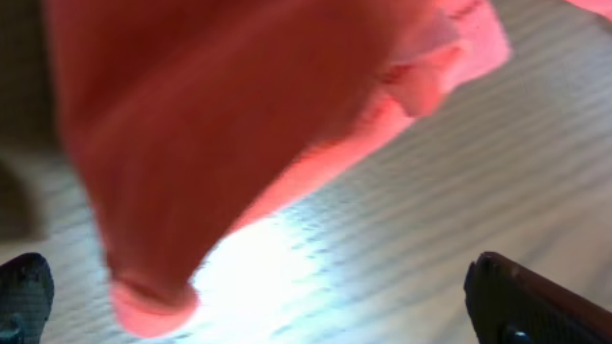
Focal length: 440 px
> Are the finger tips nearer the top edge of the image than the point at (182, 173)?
No.
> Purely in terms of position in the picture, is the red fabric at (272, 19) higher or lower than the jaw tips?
Higher.
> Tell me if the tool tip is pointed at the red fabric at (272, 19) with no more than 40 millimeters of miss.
No.
